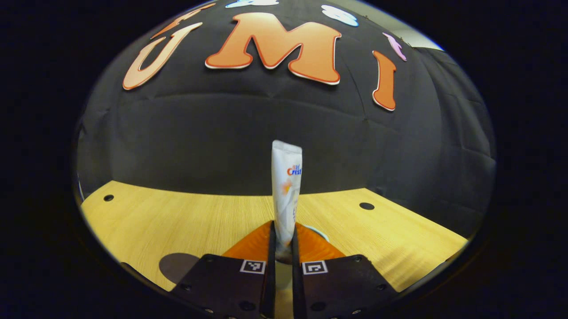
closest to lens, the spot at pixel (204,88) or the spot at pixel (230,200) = The spot at pixel (204,88).
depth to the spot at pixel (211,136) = 32 cm.
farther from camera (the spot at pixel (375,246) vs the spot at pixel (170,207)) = The spot at pixel (170,207).
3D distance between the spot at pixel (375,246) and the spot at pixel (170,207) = 53 cm.
